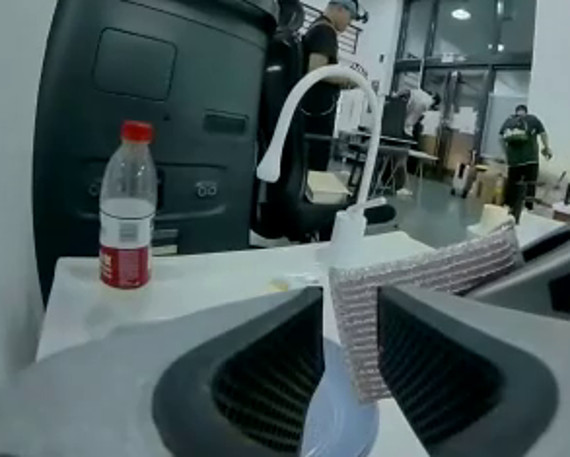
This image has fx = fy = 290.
**Is the scrubber seen at (x=397, y=279) nearer than 79 mm to the camera or not? True or false?**
False

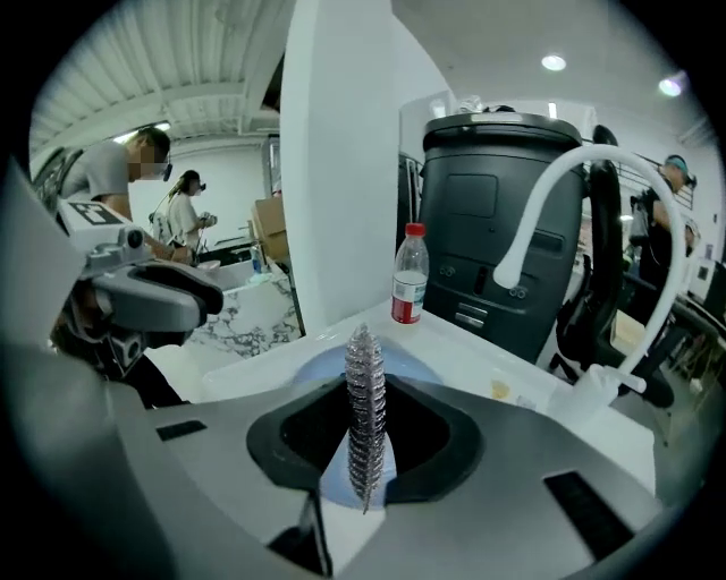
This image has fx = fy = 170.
**Is the spot at pixel (x=323, y=254) nearer than 900 mm to the camera or not? True or false?**
True

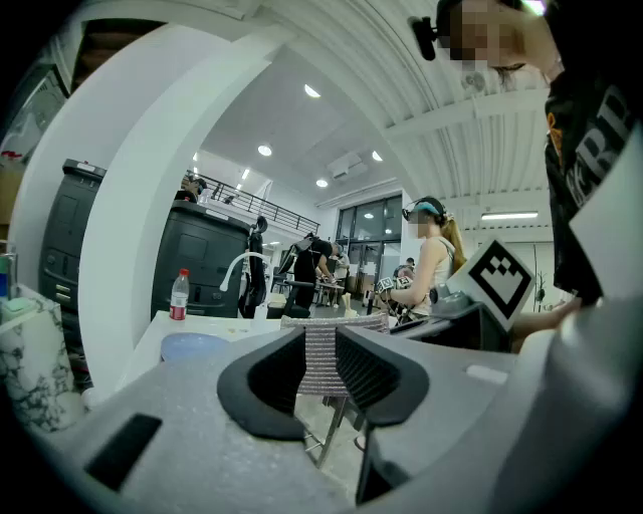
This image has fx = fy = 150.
**Is the spot at pixel (x=380, y=355) nearer than 100 mm to the camera or not? True or false?**
True

